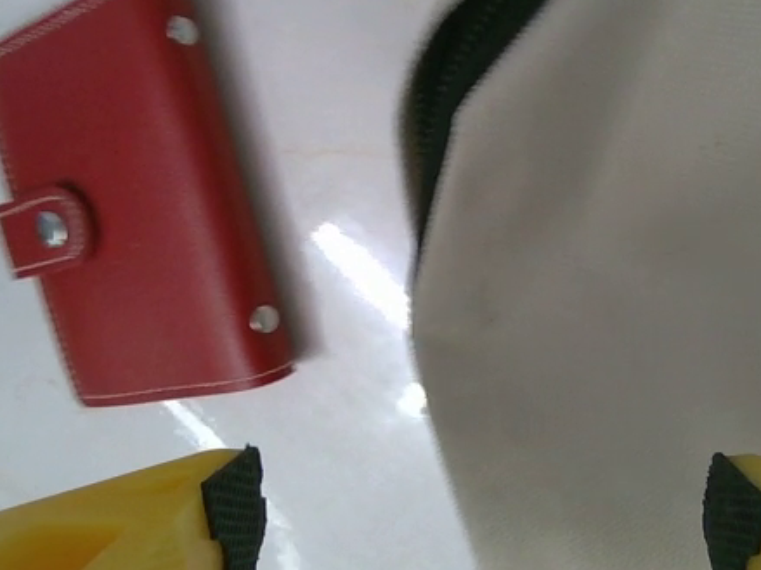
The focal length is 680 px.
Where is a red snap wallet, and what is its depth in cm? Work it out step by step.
Position in the image: (132, 233)
Endpoints: (63, 5), (180, 397)
Size in the image = sqrt((180 - 63)^2 + (397 - 5)^2) = 409 px
Physical size ≈ 10.4 cm
Distance from the camera = focal length * physical size / size in the image = 680 * 10.4 / 409 = 17.3 cm
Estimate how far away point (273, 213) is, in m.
0.175
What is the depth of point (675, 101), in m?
0.137
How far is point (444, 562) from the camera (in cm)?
17.4
